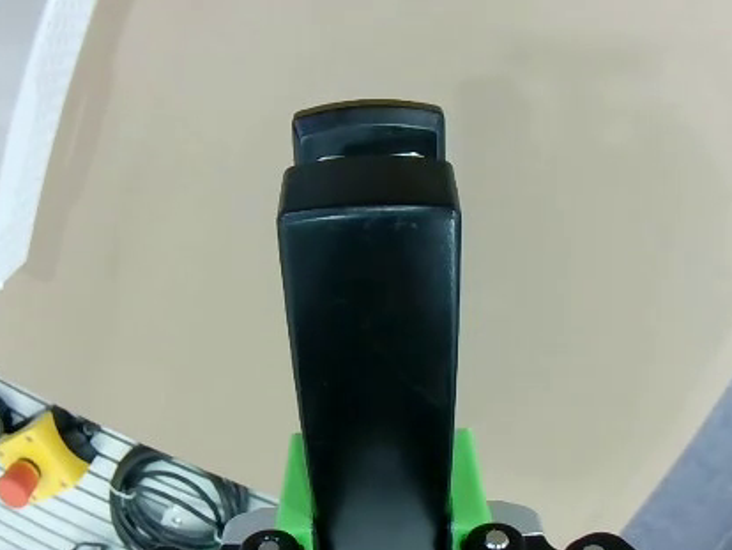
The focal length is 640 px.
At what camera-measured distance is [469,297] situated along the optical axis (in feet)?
1.333

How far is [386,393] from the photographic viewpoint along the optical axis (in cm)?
10.5

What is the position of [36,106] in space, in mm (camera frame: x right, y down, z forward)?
(-186, -96, 323)

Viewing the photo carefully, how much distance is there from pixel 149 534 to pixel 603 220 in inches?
21.44

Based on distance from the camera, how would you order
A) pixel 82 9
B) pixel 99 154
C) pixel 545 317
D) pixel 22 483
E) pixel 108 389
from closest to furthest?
pixel 82 9, pixel 99 154, pixel 545 317, pixel 108 389, pixel 22 483

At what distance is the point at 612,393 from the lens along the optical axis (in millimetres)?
427

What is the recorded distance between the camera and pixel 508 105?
1.200 ft

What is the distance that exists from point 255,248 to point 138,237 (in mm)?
78

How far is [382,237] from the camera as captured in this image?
0.308 feet

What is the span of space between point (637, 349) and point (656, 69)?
0.616ft

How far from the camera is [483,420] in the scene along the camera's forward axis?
0.436 meters

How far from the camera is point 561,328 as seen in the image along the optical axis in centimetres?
41.2

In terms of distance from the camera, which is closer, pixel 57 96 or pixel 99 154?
pixel 57 96

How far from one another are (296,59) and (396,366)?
0.297m

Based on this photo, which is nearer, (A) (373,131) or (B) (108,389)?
(A) (373,131)

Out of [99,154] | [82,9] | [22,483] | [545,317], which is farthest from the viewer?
[22,483]

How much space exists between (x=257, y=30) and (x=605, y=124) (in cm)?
21.6

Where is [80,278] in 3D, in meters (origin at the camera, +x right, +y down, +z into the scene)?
(-0.195, 0.002, 0.411)

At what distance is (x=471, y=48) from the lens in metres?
0.355

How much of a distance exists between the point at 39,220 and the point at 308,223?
14.62 inches

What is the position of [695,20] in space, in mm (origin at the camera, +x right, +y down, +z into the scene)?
(204, -159, 342)

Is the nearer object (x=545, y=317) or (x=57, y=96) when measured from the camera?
(x=57, y=96)

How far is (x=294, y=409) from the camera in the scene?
0.439 metres
